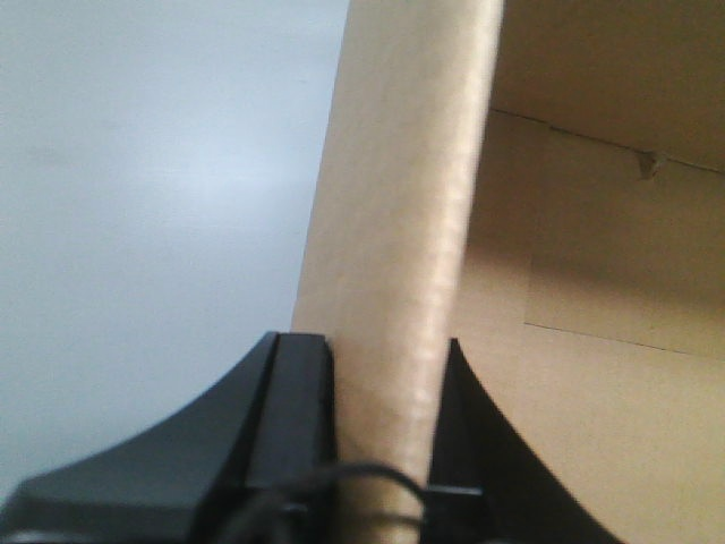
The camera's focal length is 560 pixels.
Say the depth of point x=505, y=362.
about 33.5 cm

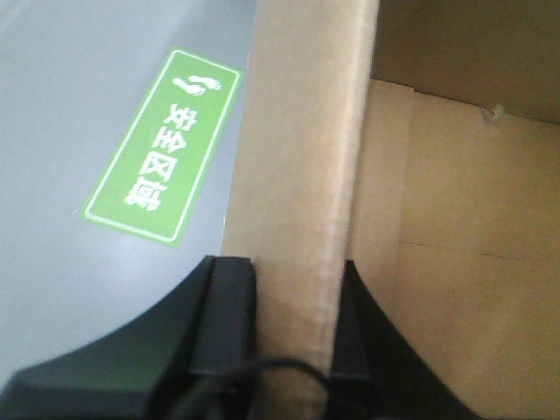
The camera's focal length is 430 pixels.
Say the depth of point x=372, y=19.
about 9.2 cm

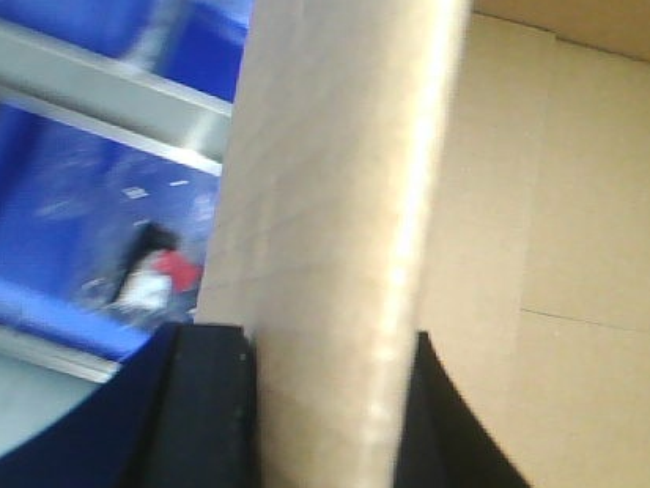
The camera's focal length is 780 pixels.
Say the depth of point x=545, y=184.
about 34.5 cm

